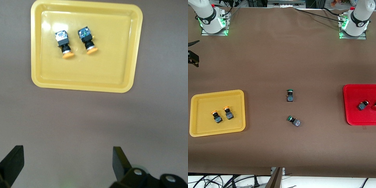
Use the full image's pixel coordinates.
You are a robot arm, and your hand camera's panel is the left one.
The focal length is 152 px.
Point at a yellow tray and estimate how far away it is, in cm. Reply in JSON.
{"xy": [113, 66], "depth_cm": 50.8}
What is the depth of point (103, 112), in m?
0.545
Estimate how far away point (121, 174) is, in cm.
11.7
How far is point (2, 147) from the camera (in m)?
0.589
